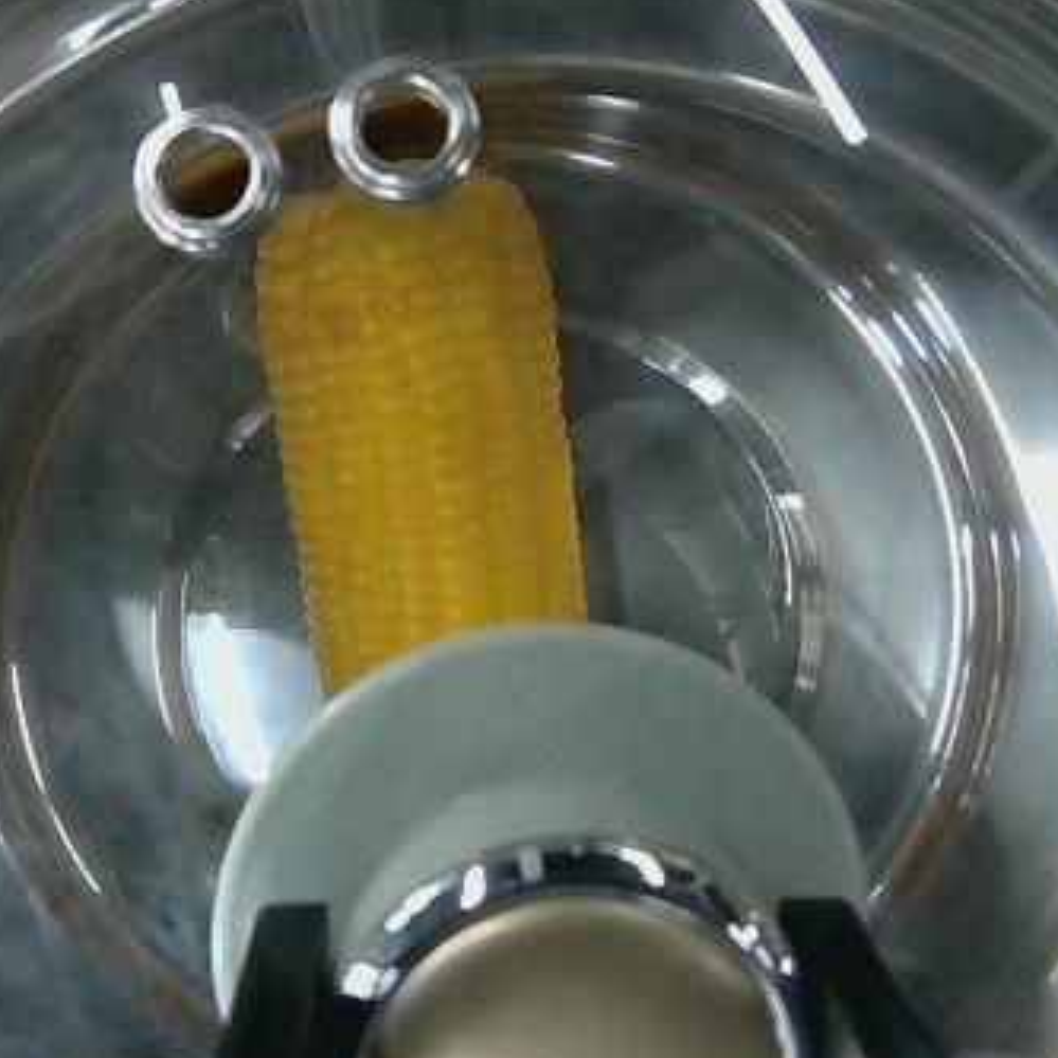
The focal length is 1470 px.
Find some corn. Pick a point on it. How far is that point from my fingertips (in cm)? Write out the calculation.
Where the fingertips would meet: pixel (554, 980), depth: about 16.0 cm
Corn: pixel (405, 312), depth: about 23.4 cm
Ahead = object depth - fingertip depth = 23.4 - 16.0 = 7.4 cm
Right of the fingertips: about -1.9 cm
Down from the fingertips: about -7.8 cm
Distance = sqrt(ahead^2 + right^2 + down^2) = sqrt(7.4^2 + (-1.9)^2 + (-7.8)^2) = 10.9 cm
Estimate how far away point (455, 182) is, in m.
0.212
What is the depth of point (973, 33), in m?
0.191
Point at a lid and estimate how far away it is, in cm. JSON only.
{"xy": [989, 430], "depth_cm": 25.4}
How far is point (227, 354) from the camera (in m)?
0.256
